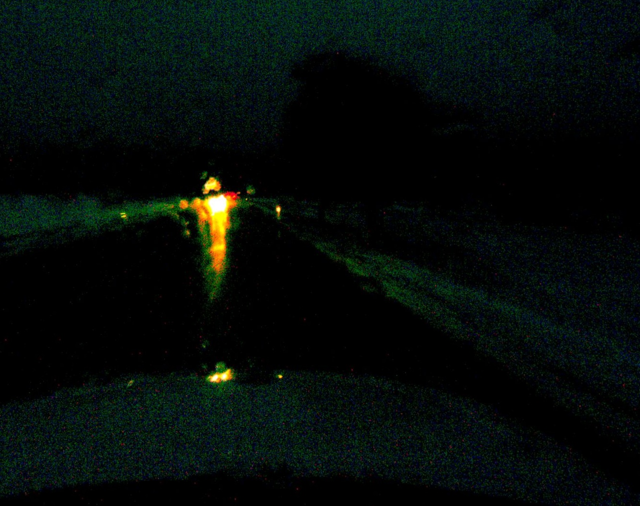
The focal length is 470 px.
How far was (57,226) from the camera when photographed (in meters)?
23.4

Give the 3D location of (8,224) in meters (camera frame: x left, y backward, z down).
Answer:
(15.59, -21.35, -1.22)

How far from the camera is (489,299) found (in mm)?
8474

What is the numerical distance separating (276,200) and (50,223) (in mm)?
12915

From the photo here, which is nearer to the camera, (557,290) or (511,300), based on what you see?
(511,300)

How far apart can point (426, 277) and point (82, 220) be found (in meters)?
25.2

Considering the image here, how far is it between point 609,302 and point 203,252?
858 cm

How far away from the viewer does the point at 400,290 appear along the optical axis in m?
7.82

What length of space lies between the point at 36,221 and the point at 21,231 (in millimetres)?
4984

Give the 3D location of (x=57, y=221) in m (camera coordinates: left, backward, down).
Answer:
(15.49, -25.72, -1.64)

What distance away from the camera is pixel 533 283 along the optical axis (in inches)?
478

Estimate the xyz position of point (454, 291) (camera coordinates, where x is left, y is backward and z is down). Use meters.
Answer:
(-2.18, -8.60, 0.60)

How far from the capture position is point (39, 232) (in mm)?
20411

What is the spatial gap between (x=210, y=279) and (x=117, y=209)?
1971cm

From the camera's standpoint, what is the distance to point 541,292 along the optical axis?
10.1 meters

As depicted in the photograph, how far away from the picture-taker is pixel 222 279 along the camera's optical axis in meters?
8.42

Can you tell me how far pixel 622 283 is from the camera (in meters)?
14.0

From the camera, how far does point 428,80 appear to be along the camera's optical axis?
17.1 meters

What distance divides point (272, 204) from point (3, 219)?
15.1 meters

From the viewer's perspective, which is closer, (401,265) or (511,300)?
(511,300)
